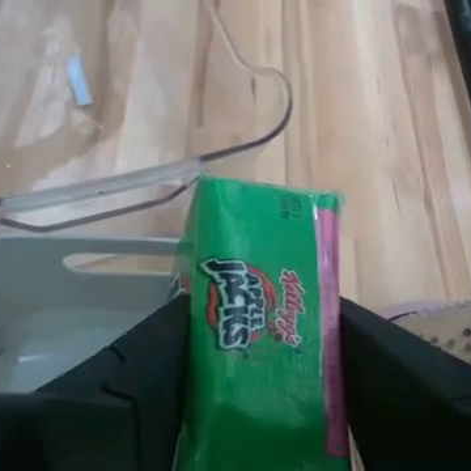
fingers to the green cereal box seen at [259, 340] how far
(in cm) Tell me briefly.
2.4 cm away.
